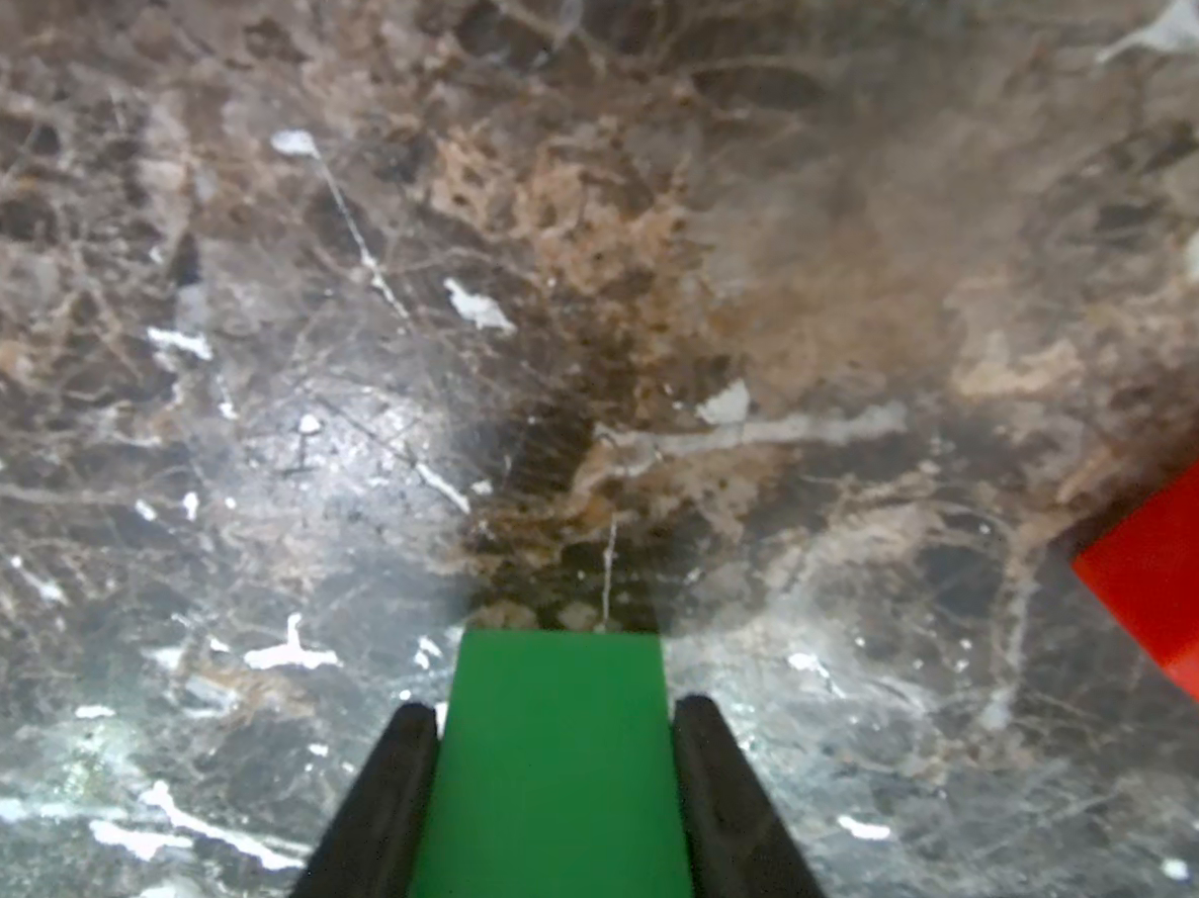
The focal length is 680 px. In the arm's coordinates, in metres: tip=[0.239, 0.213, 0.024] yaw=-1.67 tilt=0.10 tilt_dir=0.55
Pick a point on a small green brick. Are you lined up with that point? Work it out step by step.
Small green brick: pixel (553, 798)
Spot straight below the gripper: (560, 737)
Error right in the picture ~ 0.000 m
Error up in the picture ~ 0.003 m
Picture right, in the arm's axes = (cos(yaw), sin(yaw)) = (cos(-1.67), sin(-1.67)) = (-0.099, -0.995)
Picture up, in the arm's axes = (-sin(yaw), cos(yaw)) = (0.995, -0.099)
Move = error right * picture right + error up * picture up = 0.000 * (-0.099, -0.995) + 0.003 * (0.995, -0.099) = (0.003, 0.000) m
Target = tip + move = (0.239, 0.213) + (0.003, 0.000) = (0.242, 0.213) m
Length of the move = sqrt(0.003**2 + 0.000**2) = 0.003 m
Lined up (within 0.02 m)? 0.003 < 0.02, so yes
